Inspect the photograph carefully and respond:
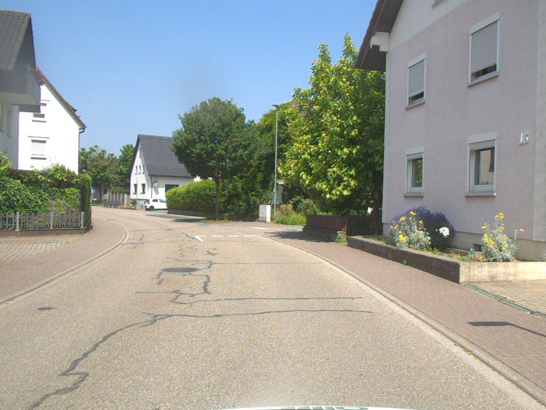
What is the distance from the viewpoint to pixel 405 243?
14039 mm

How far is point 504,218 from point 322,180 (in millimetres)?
9095

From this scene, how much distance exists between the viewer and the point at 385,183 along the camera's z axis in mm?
19008

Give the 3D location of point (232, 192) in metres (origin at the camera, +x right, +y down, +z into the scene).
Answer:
(-3.28, -0.94, 45.27)

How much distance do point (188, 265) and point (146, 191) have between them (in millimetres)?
62696

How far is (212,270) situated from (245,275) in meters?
1.22

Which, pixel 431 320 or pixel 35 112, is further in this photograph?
pixel 35 112

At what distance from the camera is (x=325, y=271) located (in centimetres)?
1266

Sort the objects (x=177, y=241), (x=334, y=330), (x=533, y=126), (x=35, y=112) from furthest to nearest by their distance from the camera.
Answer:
(x=35, y=112), (x=177, y=241), (x=533, y=126), (x=334, y=330)

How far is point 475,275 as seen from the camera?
34.1ft

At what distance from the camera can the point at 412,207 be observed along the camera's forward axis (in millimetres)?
16898

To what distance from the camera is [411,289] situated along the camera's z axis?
9.74 metres

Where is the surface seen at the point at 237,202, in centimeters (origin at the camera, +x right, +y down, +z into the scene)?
(-288, -18, 4538)

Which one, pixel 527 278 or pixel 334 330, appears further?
pixel 527 278

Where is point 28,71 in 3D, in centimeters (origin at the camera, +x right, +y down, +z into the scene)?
(-1195, -623, 2746)

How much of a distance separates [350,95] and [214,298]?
13.9 metres

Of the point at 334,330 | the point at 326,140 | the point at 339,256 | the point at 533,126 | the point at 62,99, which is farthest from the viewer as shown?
the point at 62,99

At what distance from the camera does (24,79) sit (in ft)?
90.2

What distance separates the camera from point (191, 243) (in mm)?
21350

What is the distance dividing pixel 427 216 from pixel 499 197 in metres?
2.34

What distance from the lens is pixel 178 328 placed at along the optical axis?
703cm

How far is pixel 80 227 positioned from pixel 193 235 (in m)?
4.91

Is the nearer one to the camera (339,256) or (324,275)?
(324,275)
